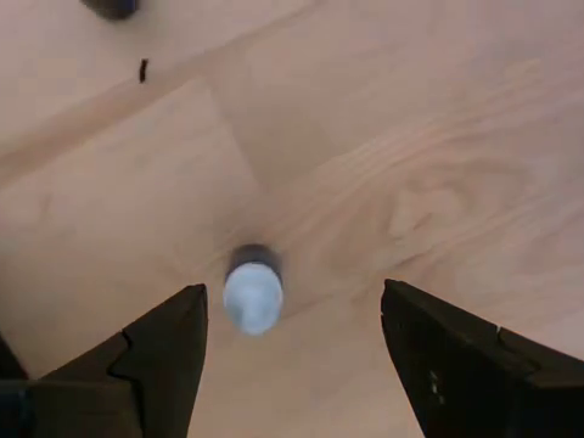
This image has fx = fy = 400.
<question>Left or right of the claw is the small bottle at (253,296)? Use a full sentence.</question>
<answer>To line up with the small bottle at (253,296), the gripper must shift left.</answer>
